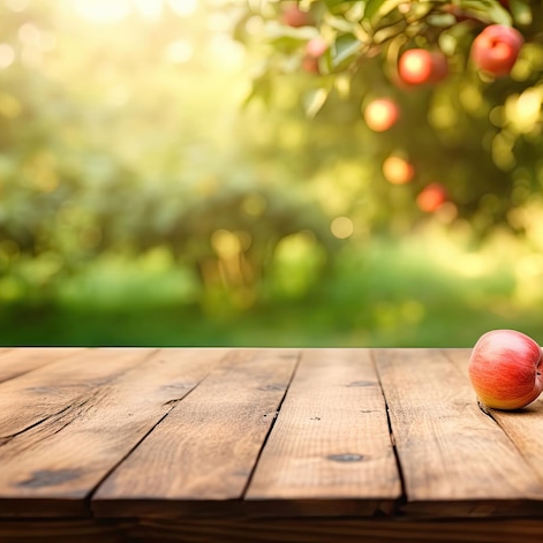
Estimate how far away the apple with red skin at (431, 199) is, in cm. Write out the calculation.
Opposite edges: (442, 186), (421, 209)
Real size: about 11.0 cm
Size in the image = sqrt((442 - 421)^2 + (209 - 186)^2) = 31 px
Focal length: about 860 px
Distance from the camera = focal length * real size / size in the image = 860 * 11.0 / 31 = 305.2 cm
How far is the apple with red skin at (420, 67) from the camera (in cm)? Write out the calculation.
Opposite edges: (398, 67), (448, 67)
Real size: about 12.6 cm
Size in the image = 448 - 398 = 50 px
Distance from the camera = focal length * real size / size in the image = 860 * 12.6 / 50 = 216.7 cm
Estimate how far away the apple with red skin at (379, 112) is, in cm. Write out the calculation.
Opposite edges: (363, 114), (399, 114)
Real size: about 10.3 cm
Size in the image = 399 - 363 = 36 px
Distance from the camera = focal length * real size / size in the image = 860 * 10.3 / 36 = 246.1 cm
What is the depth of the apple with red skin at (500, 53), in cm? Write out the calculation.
Opposite edges: (507, 25), (484, 72)
Real size: about 12.8 cm
Size in the image = sqrt((507 - 484)^2 + (72 - 25)^2) = 52 px
Distance from the camera = focal length * real size / size in the image = 860 * 12.8 / 52 = 211.7 cm
